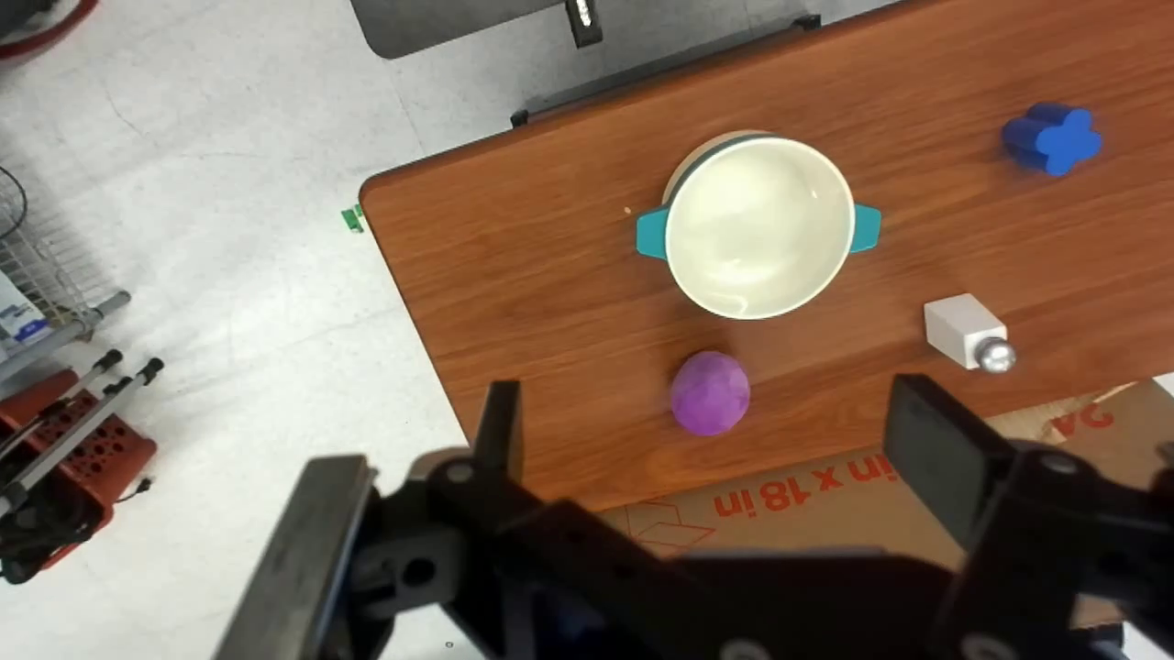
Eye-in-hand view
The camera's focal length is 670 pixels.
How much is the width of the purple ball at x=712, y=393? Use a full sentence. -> The purple ball at x=712, y=393 measures 63 millimeters across.
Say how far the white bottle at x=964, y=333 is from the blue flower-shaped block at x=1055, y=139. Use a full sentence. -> The vector from the white bottle at x=964, y=333 to the blue flower-shaped block at x=1055, y=139 has a length of 138 millimeters.
